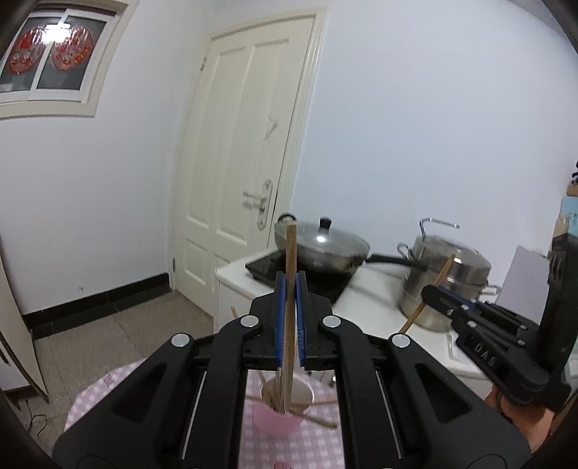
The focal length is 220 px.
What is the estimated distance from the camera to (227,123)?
1164 millimetres

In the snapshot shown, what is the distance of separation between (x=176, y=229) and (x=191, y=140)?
25.69 inches

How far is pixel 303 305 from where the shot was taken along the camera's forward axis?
0.287 ft

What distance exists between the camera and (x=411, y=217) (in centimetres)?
78.7

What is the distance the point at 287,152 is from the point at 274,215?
305 millimetres

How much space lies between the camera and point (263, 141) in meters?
1.060

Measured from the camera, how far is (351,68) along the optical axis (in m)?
0.804

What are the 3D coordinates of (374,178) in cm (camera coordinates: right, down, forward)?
(33.2, -17.6, 84.1)

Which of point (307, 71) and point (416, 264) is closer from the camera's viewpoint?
point (416, 264)

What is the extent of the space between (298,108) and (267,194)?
44.5cm

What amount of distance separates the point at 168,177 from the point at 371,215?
1374 mm

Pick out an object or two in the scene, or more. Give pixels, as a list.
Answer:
- pink checked cloth (108, 390)
- pink cup (277, 422)

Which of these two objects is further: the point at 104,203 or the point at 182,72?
the point at 182,72

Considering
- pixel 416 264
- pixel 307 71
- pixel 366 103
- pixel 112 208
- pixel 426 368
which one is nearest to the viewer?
pixel 426 368

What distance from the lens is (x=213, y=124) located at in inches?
47.85

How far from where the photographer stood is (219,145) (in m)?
1.207

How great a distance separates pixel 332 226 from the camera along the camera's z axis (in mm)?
947

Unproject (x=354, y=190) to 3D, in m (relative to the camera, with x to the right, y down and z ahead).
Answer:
(0.260, -0.132, 0.886)
